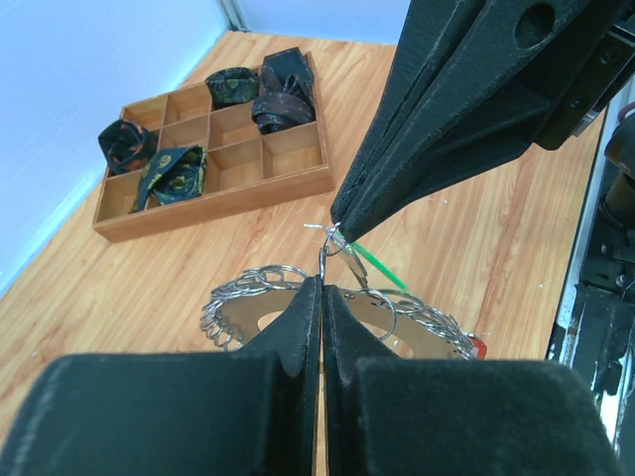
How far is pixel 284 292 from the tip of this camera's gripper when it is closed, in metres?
0.020

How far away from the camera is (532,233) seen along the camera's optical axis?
17.20 inches

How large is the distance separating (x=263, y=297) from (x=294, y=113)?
41.8 cm

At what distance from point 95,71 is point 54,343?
434mm

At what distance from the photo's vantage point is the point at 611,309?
378 millimetres

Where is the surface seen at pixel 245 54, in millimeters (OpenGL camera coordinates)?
(-154, 369, -758)

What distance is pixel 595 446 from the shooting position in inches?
1.19

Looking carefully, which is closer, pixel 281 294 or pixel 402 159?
pixel 402 159

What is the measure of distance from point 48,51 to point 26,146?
144 mm

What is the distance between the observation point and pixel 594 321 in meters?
0.378

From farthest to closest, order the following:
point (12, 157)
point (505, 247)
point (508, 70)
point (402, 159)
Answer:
point (12, 157)
point (505, 247)
point (402, 159)
point (508, 70)

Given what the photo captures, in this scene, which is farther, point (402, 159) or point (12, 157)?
point (12, 157)

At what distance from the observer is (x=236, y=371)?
3.4 cm

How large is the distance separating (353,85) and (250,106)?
0.567 feet

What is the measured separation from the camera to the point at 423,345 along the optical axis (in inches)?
7.19

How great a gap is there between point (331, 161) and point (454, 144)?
40.4 cm

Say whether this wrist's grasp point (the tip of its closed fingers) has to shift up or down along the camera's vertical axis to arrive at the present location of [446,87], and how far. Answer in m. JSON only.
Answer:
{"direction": "up", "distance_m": 0.060}

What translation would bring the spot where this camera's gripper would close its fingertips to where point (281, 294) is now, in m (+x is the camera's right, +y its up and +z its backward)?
(-0.017, -0.003, -0.012)

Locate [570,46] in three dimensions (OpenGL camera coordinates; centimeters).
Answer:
(6.9, 5.5, -10.8)

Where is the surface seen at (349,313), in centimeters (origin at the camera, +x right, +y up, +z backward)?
(0.7, -2.0, -10.8)

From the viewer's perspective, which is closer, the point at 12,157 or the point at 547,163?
the point at 547,163

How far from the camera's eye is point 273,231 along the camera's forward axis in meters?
0.523

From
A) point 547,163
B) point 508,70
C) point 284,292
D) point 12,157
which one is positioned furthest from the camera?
point 12,157

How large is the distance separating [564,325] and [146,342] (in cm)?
47.4

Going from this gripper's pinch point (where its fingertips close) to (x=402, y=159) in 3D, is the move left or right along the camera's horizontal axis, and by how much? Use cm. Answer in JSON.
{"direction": "right", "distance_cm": 2.4}

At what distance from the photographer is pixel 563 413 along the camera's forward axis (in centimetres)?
3.1

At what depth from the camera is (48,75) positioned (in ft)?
1.887
